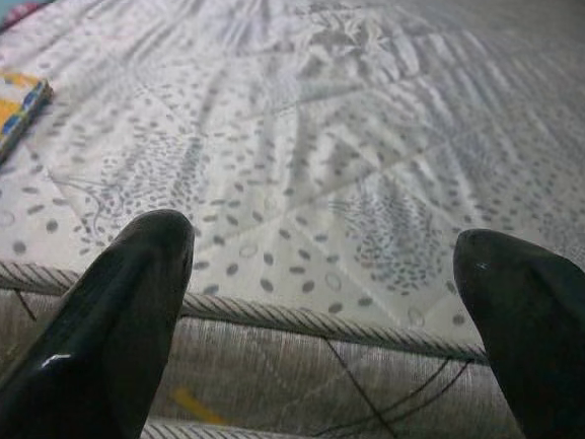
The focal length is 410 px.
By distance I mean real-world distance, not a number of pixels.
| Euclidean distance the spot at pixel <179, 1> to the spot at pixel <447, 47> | 36.1 centimetres. |
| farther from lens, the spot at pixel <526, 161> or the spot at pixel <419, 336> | The spot at pixel <526, 161>. |
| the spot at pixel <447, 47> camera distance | 56.5 centimetres. |
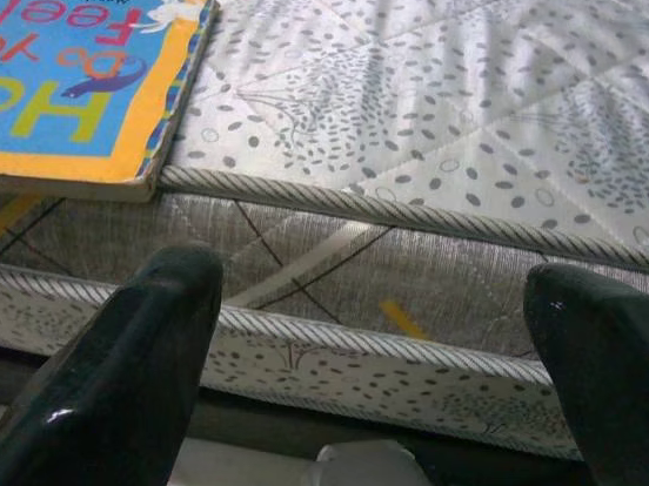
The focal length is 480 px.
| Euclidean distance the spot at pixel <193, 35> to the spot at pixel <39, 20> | 8.8 centimetres. |
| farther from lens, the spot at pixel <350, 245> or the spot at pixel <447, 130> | The spot at pixel <447, 130>. |
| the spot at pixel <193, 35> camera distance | 29.4 centimetres. |
